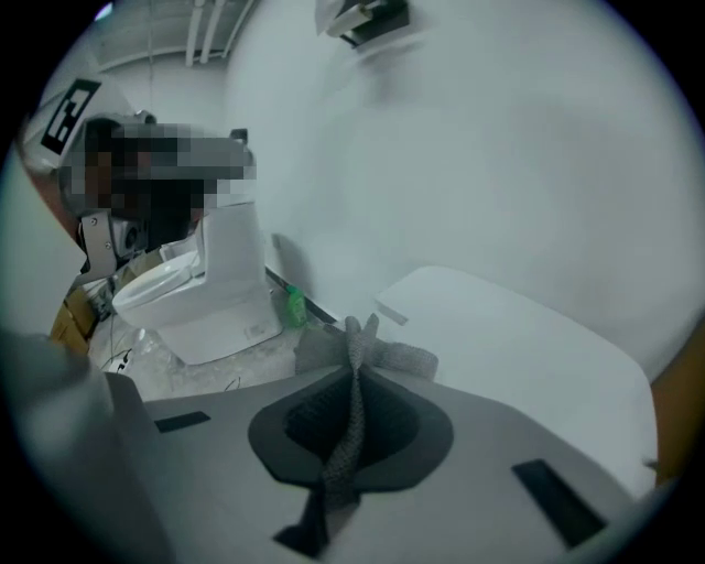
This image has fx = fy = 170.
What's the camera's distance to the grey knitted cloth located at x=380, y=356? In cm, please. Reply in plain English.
The distance between the camera and the grey knitted cloth located at x=380, y=356 comes out to 11.8 cm.
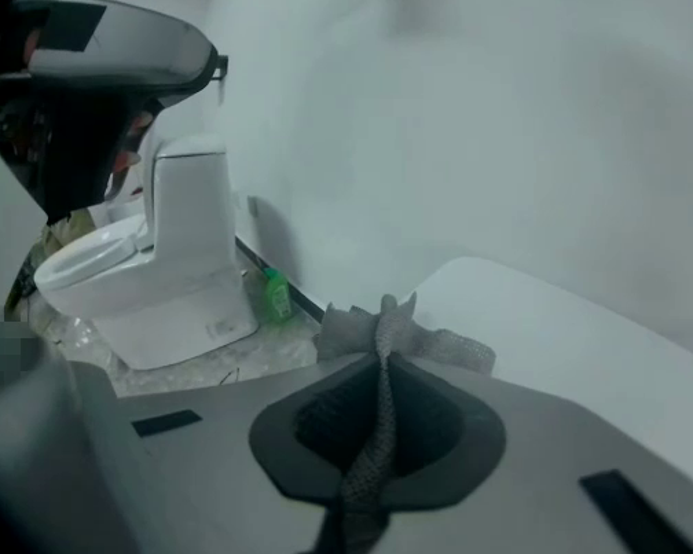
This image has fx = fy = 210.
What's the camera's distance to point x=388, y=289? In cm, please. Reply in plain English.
The distance between the camera and point x=388, y=289 comes out to 47.6 cm.
